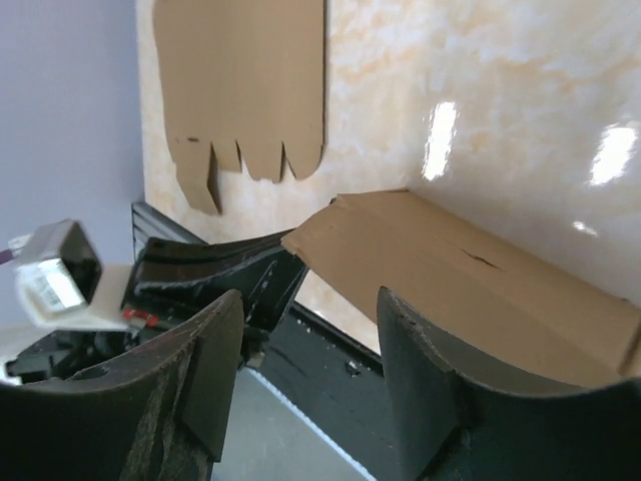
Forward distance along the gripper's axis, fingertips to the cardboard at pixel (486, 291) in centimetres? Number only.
2.6
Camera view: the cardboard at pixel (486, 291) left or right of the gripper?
right
